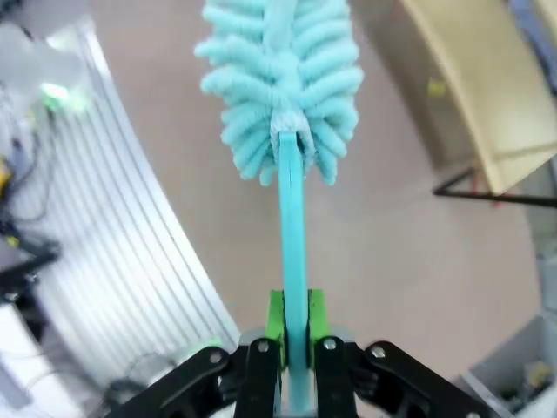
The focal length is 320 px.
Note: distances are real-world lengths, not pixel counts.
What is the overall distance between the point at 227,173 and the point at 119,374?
59.3 cm

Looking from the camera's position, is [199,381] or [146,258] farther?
[146,258]

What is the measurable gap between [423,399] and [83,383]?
872 mm

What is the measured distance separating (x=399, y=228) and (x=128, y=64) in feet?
1.74

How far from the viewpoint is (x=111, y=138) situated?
59.1cm

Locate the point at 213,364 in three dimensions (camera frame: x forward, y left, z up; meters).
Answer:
(0.095, 0.021, -0.049)

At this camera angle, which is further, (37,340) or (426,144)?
(37,340)

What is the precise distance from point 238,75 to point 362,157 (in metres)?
0.40

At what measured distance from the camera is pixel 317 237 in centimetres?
48.4

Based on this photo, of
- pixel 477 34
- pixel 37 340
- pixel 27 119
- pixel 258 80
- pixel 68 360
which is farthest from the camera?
pixel 68 360

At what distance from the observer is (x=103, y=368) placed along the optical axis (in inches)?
25.49

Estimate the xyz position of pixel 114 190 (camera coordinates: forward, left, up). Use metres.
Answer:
(0.603, 0.346, 0.055)

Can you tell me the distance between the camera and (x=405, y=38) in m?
0.46

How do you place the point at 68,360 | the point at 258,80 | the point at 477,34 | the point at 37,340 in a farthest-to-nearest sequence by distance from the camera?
1. the point at 68,360
2. the point at 37,340
3. the point at 477,34
4. the point at 258,80

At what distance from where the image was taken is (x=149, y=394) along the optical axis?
79mm

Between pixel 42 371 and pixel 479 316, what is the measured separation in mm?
992

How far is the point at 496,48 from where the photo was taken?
30.6 centimetres

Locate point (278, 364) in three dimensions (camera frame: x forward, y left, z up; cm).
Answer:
(9.4, 0.0, -4.8)

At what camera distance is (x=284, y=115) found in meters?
0.11

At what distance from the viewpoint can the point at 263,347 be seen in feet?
0.33

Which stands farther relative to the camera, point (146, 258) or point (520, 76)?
point (146, 258)

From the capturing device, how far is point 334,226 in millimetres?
483

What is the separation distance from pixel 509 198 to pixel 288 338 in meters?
0.32
